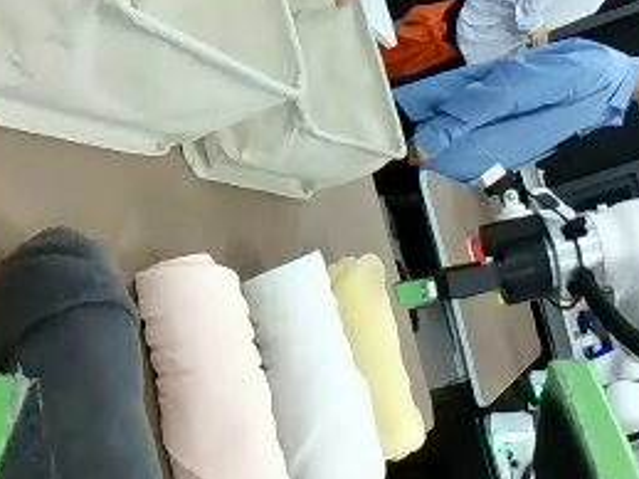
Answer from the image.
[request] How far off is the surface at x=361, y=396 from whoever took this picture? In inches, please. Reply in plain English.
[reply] The scene depth at the surface at x=361, y=396 is 29.4in.
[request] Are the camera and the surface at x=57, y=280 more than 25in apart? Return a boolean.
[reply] false
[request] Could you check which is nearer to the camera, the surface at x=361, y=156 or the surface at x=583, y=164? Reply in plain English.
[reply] Of the two, the surface at x=361, y=156 and the surface at x=583, y=164, the one nearest the camera is the surface at x=361, y=156.
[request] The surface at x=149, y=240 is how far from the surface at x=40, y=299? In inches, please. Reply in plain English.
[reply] A string stretched from the surface at x=40, y=299 to the surface at x=149, y=240 would measure 8.7in.
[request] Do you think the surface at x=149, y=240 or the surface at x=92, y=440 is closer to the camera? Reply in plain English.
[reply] From the camera's viewpoint, the closer of the surface at x=149, y=240 and the surface at x=92, y=440 is the surface at x=92, y=440.
